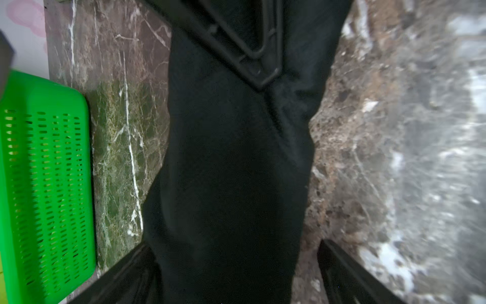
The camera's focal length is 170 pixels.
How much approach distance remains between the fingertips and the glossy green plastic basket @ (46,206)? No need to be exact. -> The glossy green plastic basket @ (46,206): 11 centimeters.
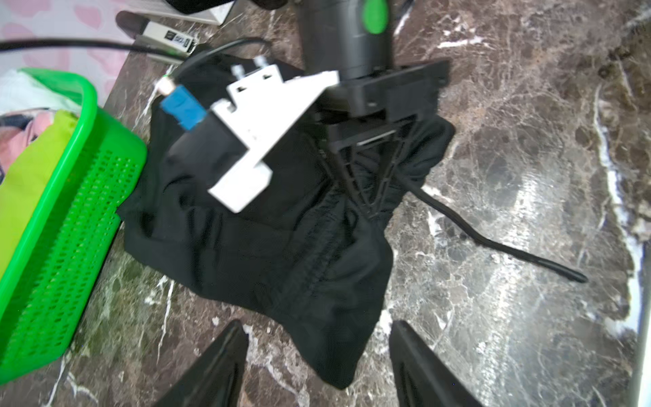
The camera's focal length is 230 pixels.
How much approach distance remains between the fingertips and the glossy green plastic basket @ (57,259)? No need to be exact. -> The glossy green plastic basket @ (57,259): 14 centimeters.
